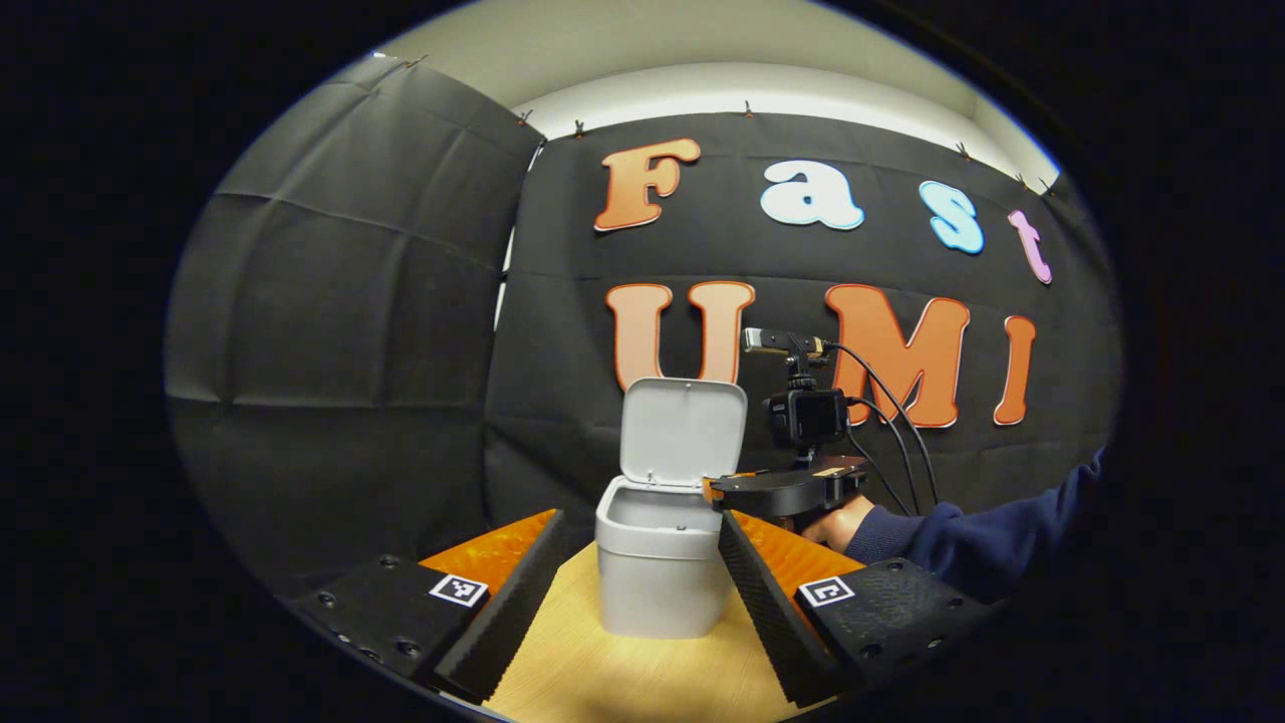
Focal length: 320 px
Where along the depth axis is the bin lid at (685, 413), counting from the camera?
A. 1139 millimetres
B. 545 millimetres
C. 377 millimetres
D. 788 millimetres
B. 545 millimetres

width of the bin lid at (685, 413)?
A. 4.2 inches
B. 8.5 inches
B. 8.5 inches

